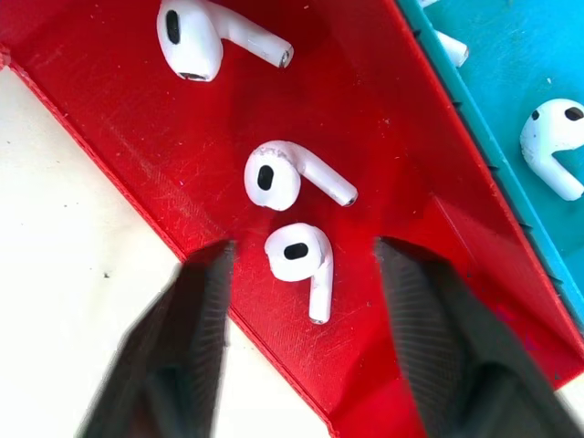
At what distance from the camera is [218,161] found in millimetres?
119

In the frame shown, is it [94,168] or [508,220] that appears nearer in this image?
[508,220]

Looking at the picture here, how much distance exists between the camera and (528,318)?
11.6cm

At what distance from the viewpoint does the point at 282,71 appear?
0.377 feet

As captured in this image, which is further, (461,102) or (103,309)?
(103,309)

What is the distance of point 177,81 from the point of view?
112 mm

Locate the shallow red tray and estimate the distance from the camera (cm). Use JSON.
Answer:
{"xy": [119, 109], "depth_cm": 11.2}

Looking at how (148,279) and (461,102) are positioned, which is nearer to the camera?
(461,102)

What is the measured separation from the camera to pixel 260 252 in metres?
0.126

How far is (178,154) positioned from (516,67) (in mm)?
121

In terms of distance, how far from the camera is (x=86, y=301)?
5.00 inches

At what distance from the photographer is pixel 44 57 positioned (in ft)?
0.345

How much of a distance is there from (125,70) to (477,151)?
4.04 inches

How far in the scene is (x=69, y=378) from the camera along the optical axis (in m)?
0.132

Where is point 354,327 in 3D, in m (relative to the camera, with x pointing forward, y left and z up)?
(0.136, -0.026, -0.041)

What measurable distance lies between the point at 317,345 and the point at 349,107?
0.087 m

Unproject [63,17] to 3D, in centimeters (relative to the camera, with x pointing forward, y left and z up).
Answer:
(10.3, 6.5, 5.9)

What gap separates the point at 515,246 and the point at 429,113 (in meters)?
0.042
